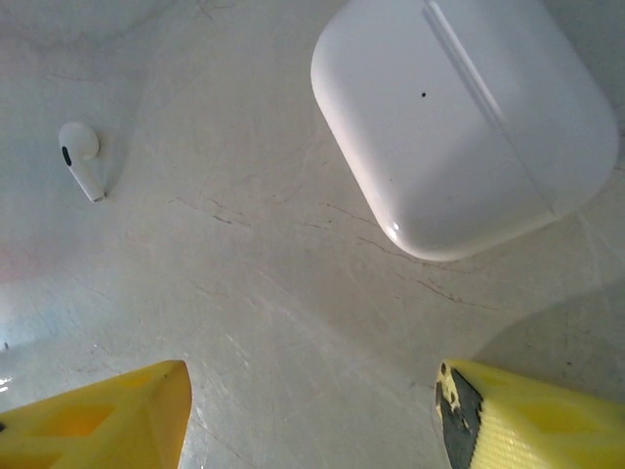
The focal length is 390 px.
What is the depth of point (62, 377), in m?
0.200
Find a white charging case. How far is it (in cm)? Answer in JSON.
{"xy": [472, 122], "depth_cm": 6.5}
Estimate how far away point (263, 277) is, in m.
0.121
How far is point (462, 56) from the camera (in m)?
0.064
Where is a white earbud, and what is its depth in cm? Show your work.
Position in the image: (79, 142)
Edges: (73, 122), (95, 201)
Apparent size = sqrt((95 - 73)^2 + (201 - 122)^2) = 82 px
True size: about 3.2 cm
Distance = focal length * true size / apparent size = 390 * 3.2 / 82 = 15.2 cm
